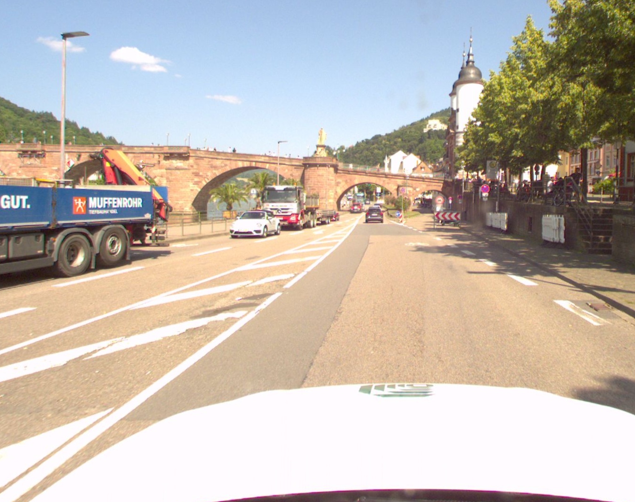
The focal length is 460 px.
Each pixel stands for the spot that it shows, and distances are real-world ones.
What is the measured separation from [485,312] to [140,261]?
1109 cm

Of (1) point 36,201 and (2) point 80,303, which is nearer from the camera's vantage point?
(2) point 80,303

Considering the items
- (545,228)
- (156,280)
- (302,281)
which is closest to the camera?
(302,281)

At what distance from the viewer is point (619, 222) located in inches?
411

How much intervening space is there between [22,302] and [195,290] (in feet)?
8.61

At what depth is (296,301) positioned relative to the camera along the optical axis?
301 inches

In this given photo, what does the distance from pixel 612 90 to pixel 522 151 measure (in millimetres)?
10177

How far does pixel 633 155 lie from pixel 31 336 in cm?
4089

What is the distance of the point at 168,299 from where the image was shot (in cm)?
843

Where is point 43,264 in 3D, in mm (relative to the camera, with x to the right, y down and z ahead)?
(-5854, 236, 11237)

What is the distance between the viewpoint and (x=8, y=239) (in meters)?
10.3

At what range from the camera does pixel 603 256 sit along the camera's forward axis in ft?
36.7

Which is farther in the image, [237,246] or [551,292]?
[237,246]

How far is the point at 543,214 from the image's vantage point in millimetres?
15995

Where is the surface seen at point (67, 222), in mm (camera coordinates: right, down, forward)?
(-5675, -716, 11799)

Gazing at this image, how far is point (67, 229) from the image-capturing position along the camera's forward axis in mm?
11742

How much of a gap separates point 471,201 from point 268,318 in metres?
40.1

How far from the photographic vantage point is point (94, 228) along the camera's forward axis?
42.1ft

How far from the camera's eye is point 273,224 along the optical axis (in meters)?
26.4

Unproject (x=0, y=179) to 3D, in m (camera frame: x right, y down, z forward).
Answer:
(-6.78, -1.61, 11.22)

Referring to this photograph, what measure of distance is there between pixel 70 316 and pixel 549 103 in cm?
1574

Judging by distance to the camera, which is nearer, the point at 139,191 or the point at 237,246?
the point at 139,191

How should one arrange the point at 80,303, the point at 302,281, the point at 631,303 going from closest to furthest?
the point at 631,303 → the point at 80,303 → the point at 302,281
